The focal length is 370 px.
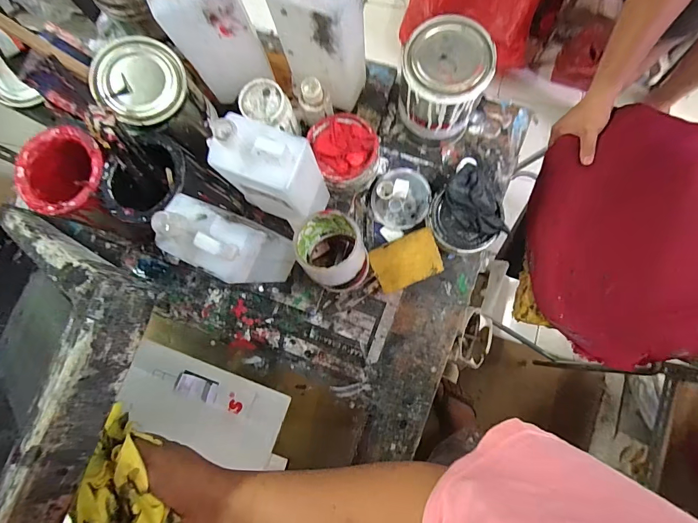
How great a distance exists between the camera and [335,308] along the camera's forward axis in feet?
1.817

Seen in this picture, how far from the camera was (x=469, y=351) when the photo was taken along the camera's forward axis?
674 mm

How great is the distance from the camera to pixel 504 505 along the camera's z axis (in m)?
0.238

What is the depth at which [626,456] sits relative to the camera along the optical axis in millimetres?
1139

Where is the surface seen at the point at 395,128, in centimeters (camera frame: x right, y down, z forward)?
(7.4, -21.1, 59.0)

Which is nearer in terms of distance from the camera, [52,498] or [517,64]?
[52,498]

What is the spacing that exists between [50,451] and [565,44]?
1.867 metres

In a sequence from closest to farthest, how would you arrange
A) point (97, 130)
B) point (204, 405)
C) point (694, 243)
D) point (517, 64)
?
1. point (97, 130)
2. point (204, 405)
3. point (694, 243)
4. point (517, 64)

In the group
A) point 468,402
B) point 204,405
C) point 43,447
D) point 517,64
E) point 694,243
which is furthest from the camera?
point 517,64

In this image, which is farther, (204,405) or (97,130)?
(204,405)

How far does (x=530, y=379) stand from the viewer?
1.234 m

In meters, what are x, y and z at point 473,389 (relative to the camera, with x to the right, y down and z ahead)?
(0.437, 0.450, 1.306)

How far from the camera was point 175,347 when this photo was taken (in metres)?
0.574

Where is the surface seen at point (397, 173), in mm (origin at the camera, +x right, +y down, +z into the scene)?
(73, -133, 563)

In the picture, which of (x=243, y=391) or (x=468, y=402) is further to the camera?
(x=468, y=402)

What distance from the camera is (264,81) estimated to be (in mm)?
496

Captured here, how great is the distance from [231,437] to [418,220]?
427 mm

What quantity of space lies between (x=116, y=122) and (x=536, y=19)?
1605mm

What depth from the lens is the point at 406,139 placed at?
1.925 ft

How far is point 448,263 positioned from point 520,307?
7.53 inches

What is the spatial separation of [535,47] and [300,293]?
1499 mm

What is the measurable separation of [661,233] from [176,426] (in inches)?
33.40

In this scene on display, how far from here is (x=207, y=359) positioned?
0.567m
